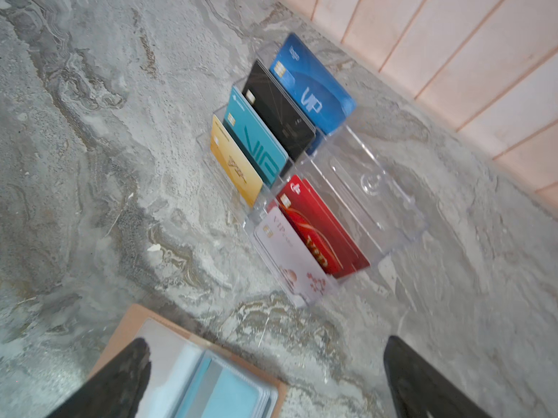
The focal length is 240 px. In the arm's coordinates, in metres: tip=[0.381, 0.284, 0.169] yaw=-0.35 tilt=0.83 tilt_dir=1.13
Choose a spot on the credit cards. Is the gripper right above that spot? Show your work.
Credit cards: pixel (224, 397)
Where the gripper would land: (247, 326)
Error right in the picture ≈ -0.019 m
Error up in the picture ≈ -0.047 m
Picture right, in the arm's axes = (cos(yaw), sin(yaw)) = (cos(-0.35), sin(-0.35)) = (0.939, -0.343)
Picture up, in the arm's axes = (-sin(yaw), cos(yaw)) = (0.343, 0.939)
Move = error right × picture right + error up × picture up = -0.019 × (0.939, -0.343) + (-0.047) × (0.343, 0.939) = (-0.034, -0.038) m
New position = tip + move = (0.381, 0.284) + (-0.034, -0.038) = (0.347, 0.246) m
Distance to move = √((-0.034)² + (-0.038)²) = 0.051 m
Lined up (within 0.02 m)? 0.051 ≥ 0.02, so no
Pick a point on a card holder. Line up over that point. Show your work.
Card holder: pixel (159, 352)
Where the gripper would land: (247, 326)
Error right in the picture ≈ -0.075 m
Error up in the picture ≈ -0.017 m
Picture right, in the arm's axes = (cos(yaw), sin(yaw)) = (cos(-0.35), sin(-0.35)) = (0.939, -0.343)
Picture up, in the arm's axes = (-sin(yaw), cos(yaw)) = (0.343, 0.939)
Move = error right × picture right + error up × picture up = -0.075 × (0.939, -0.343) + (-0.017) × (0.343, 0.939) = (-0.076, 0.010) m
New position = tip + move = (0.381, 0.284) + (-0.076, 0.010) = (0.305, 0.294) m
Distance to move = √((-0.076)² + 0.010²) = 0.077 m
Lined up before the move (within 0.02 m)? 0.077 ≥ 0.02, so no
